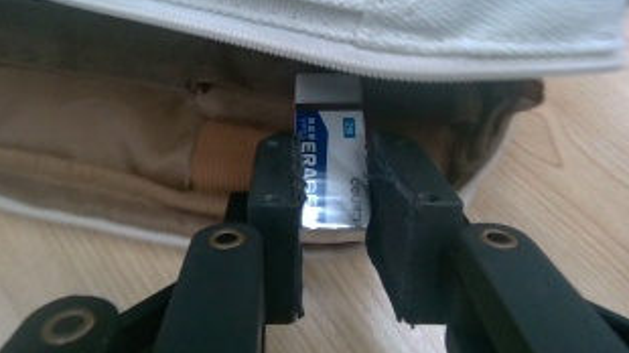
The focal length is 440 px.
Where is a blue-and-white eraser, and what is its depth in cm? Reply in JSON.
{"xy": [329, 120], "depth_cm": 9.5}
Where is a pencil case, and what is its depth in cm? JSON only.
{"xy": [98, 33], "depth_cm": 16.6}
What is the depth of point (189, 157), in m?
0.145
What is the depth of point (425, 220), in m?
0.070
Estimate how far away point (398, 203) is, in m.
0.075
